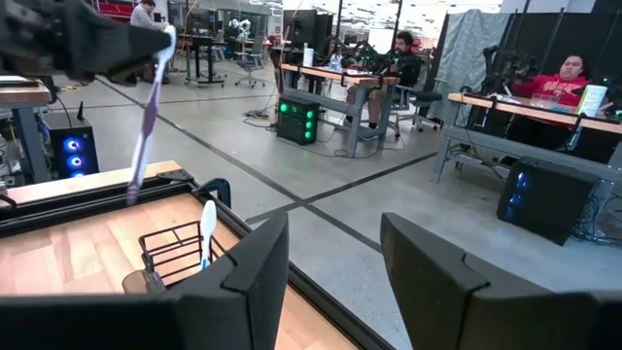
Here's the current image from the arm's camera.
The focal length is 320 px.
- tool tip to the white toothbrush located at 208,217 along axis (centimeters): 17
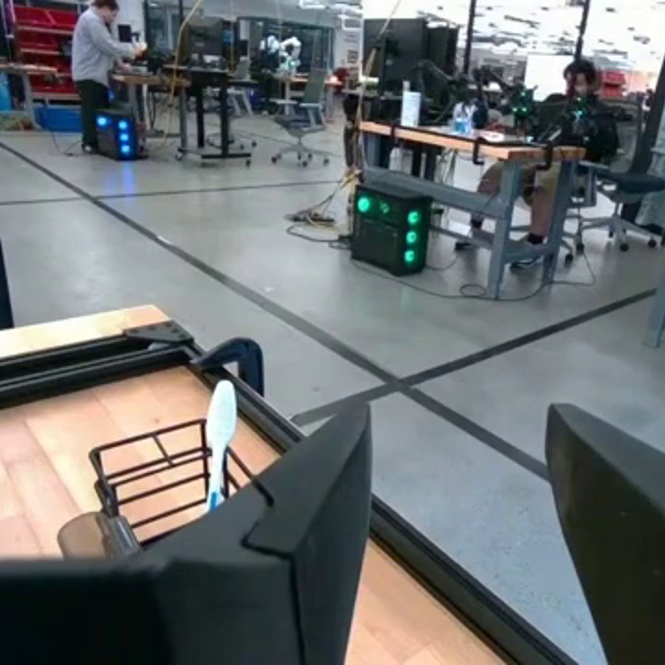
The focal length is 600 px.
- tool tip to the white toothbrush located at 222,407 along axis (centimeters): 17
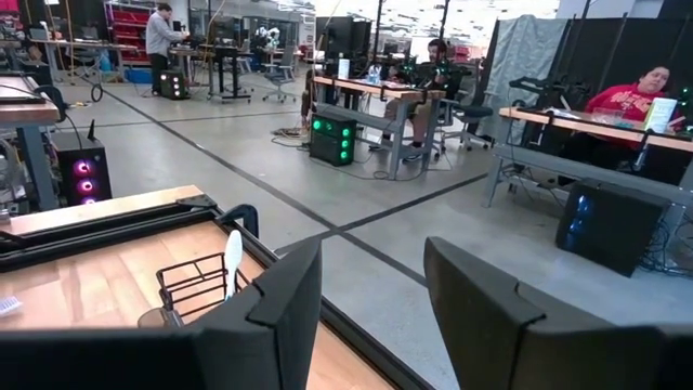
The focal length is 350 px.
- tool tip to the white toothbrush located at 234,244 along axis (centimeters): 17
